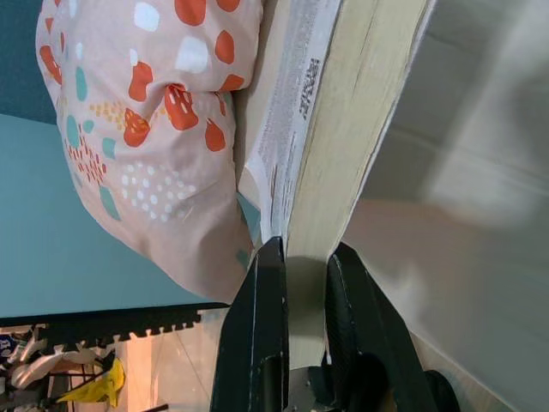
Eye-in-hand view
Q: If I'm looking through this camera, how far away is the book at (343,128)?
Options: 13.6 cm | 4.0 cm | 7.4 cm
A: 7.4 cm
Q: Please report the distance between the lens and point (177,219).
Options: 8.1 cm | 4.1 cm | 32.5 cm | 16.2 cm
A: 32.5 cm
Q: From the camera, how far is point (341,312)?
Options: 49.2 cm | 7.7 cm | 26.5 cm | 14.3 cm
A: 7.7 cm
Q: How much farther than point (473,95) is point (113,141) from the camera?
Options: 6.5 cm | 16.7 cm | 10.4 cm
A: 16.7 cm
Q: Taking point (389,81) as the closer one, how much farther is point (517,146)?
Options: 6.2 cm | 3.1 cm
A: 6.2 cm
